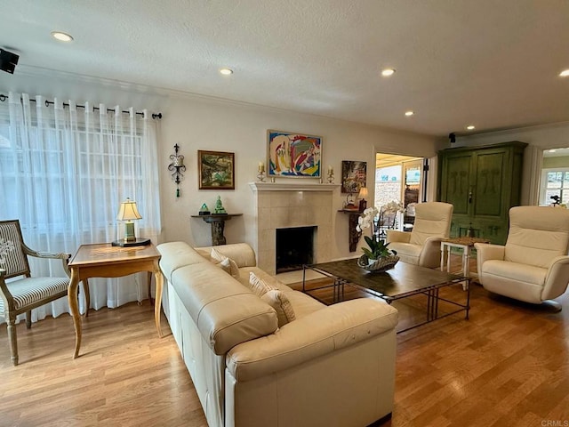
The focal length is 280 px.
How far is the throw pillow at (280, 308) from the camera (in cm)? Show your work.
Endpoints: (270, 290), (289, 322)
Actual size ≈ 19.1 cm
Size in pixels = √((289 - 270)² + (322 - 290)²) = 37 px
Depth = focal length × actual size / size in pixels = 280 × 19.1 / 37 = 144.5 cm
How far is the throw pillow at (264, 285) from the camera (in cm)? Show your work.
Endpoints: (250, 271), (272, 290)
Actual size ≈ 17.9 cm
Size in pixels = √((272 - 250)² + (290 - 271)²) = 29 px
Depth = focal length × actual size / size in pixels = 280 × 17.9 / 29 = 172.8 cm
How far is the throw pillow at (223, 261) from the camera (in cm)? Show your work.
Endpoints: (210, 251), (239, 273)
Actual size ≈ 28.1 cm
Size in pixels = √((239 - 210)² + (273 - 251)²) = 36 px
Depth = focal length × actual size / size in pixels = 280 × 28.1 / 36 = 218.6 cm
